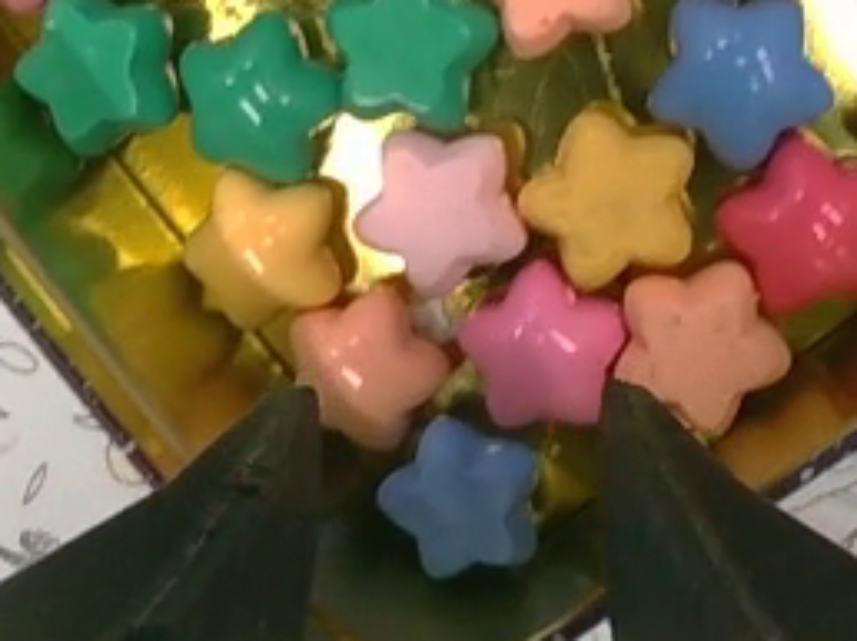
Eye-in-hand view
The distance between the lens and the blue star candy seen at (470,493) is 0.186 m.
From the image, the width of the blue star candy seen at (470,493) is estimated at 0.022 m.
